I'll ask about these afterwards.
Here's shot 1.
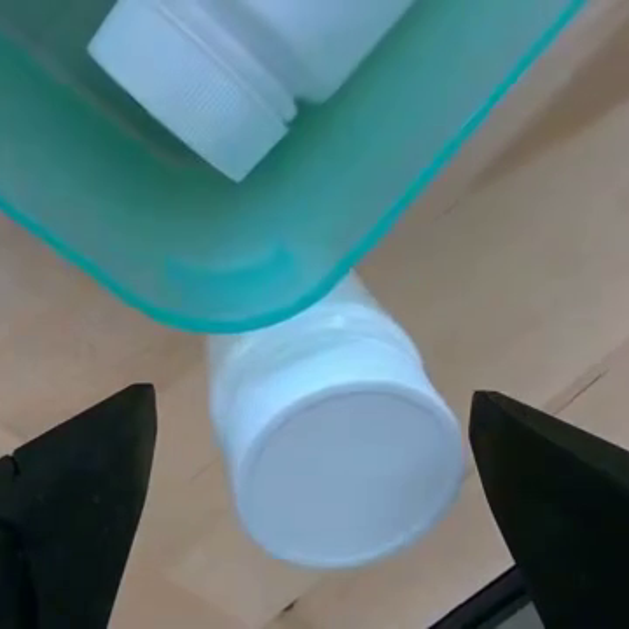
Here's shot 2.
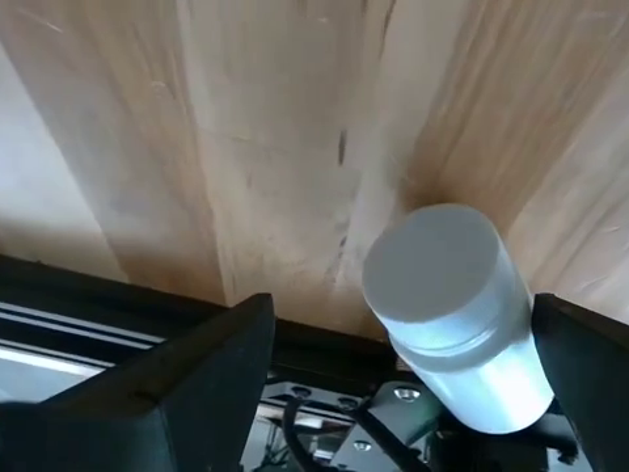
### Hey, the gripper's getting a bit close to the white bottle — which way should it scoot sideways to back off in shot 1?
right

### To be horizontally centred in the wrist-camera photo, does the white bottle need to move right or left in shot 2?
left

